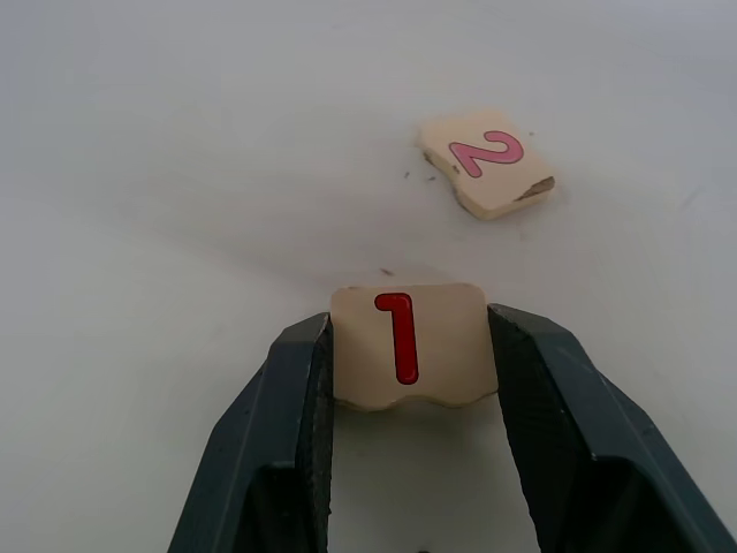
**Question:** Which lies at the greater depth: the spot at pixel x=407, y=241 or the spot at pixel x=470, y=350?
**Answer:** The spot at pixel x=407, y=241 is deeper.

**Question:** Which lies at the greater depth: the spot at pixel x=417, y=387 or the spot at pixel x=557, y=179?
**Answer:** The spot at pixel x=557, y=179 is deeper.

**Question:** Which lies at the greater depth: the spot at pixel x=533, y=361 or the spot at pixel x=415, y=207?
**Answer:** The spot at pixel x=415, y=207 is deeper.

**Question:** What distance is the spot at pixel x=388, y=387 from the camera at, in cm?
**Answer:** Around 9.1 centimetres.

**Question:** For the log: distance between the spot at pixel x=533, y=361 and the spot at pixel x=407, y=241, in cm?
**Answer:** About 5.3 centimetres apart.

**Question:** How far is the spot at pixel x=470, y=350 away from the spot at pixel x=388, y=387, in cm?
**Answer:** They're about 1.9 centimetres apart.

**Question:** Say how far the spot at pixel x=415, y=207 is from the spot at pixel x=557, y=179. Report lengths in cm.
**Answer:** 4.2 centimetres

